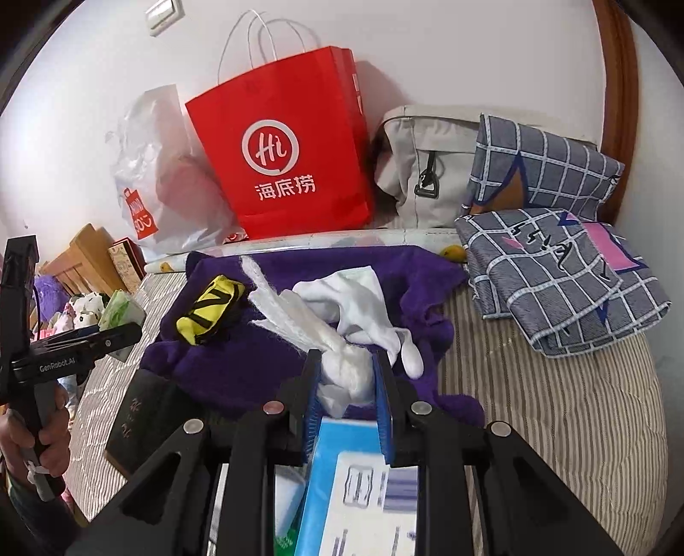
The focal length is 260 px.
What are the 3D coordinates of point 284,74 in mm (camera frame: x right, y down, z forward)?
(-76, -261, 233)

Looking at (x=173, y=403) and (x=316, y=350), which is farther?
(x=173, y=403)

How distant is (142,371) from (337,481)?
0.24 m

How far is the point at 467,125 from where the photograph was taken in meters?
0.25

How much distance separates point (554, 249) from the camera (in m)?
0.23

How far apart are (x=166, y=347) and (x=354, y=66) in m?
0.48

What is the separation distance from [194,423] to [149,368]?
0.28 m

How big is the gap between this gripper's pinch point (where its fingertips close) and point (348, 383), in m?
0.02

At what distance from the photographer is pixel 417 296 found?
9.95 inches

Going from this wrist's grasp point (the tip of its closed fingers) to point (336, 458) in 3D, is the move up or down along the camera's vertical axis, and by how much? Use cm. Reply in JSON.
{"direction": "down", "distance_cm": 7.2}

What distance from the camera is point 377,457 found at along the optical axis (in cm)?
14.1

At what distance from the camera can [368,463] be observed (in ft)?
0.46

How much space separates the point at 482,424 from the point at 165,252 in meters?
0.55

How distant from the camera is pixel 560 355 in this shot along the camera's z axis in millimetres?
184

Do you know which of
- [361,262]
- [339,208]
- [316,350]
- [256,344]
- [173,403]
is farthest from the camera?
[339,208]

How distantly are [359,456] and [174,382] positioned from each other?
0.637ft

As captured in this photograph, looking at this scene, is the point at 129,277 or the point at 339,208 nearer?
the point at 339,208

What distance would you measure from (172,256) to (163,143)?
21.6cm

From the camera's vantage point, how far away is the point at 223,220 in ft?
1.42

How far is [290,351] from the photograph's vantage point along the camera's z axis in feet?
0.90

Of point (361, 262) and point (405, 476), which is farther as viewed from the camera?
point (361, 262)

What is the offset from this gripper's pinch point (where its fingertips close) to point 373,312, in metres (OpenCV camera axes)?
(0.022, -0.017, 0.098)

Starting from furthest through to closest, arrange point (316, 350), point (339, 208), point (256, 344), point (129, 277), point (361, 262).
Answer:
point (129, 277)
point (339, 208)
point (361, 262)
point (256, 344)
point (316, 350)

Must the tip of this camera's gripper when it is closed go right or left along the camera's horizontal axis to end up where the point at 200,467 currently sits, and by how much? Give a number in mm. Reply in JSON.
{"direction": "left", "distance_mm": 41}

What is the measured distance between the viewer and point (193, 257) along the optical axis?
0.37 metres

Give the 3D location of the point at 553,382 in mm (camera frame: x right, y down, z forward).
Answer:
(204, 92, 190)

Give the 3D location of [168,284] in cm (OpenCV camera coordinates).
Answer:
(-34.4, -1.1, 42.3)
